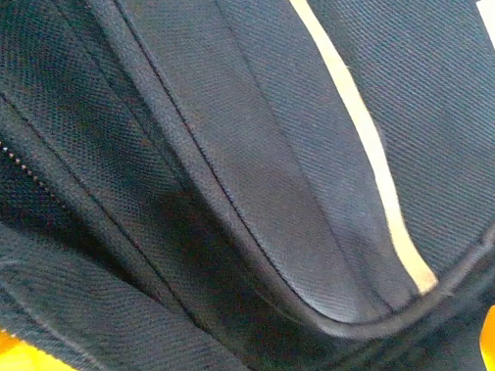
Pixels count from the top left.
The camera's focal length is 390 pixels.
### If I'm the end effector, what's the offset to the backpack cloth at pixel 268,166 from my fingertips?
left: 0.7 centimeters / up: 2.8 centimeters / forward: 3.2 centimeters

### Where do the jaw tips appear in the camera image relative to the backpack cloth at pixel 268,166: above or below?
below

